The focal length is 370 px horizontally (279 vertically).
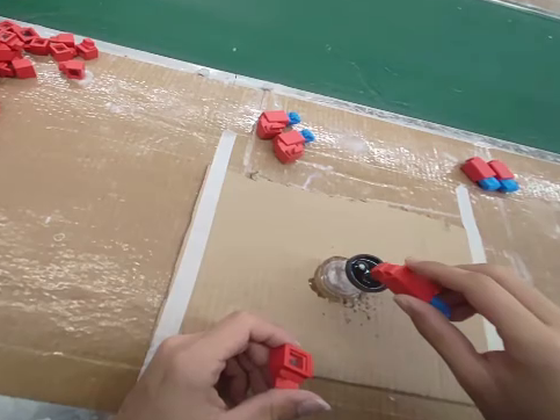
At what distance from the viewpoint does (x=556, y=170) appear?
560mm

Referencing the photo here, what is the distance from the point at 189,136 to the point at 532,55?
0.74 m

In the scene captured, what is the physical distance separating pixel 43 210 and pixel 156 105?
174 millimetres

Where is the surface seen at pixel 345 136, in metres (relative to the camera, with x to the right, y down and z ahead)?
(0.075, -0.114, 0.435)

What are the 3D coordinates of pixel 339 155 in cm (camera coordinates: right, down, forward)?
(6.4, -8.2, 41.8)

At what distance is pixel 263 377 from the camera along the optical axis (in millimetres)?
267

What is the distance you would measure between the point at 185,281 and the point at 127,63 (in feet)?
1.02

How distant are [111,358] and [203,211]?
14.6 centimetres

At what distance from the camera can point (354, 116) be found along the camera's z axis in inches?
17.99

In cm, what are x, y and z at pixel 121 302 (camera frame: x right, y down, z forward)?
(-11.5, 8.5, 27.7)

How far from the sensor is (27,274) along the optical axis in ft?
0.85

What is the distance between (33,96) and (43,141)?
7.2 centimetres

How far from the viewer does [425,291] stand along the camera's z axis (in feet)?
0.91

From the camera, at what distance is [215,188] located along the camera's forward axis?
1.107ft

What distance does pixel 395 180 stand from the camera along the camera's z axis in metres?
0.43

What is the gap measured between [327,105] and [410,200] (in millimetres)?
172

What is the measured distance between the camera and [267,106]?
0.41 m

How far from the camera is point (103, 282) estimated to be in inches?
10.86
